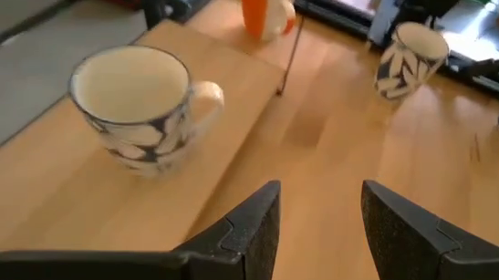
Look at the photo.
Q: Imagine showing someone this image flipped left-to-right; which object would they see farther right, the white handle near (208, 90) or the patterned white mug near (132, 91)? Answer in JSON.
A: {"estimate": "the patterned white mug"}
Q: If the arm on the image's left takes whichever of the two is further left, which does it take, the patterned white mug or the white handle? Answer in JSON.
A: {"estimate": "the patterned white mug"}
